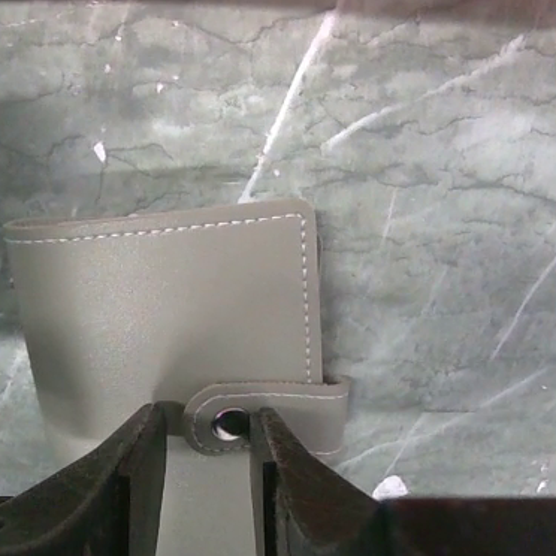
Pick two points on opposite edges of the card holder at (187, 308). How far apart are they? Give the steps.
True size ≈ 7.5 cm
Opposite edges: (43, 410), (319, 354)
Apparent size = sqrt((319 - 43)^2 + (410 - 354)^2) = 282 px
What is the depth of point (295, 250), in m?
0.133
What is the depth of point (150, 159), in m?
0.143
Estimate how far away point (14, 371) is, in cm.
17.3
